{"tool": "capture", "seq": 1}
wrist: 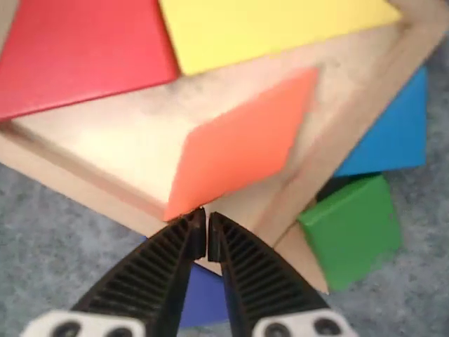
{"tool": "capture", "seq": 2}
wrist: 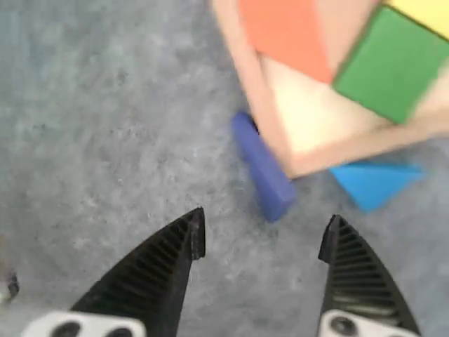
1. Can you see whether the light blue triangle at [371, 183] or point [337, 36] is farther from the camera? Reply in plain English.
the light blue triangle at [371, 183]
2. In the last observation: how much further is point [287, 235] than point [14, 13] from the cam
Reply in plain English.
Point [287, 235] is farther by 5.6 centimeters.
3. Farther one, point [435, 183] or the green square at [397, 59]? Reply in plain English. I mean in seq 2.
Point [435, 183] sits farther back.
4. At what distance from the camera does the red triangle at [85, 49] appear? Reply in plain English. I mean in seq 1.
It's about 10.0 centimeters away.
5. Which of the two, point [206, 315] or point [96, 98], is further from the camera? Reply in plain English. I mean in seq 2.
That's point [206, 315].
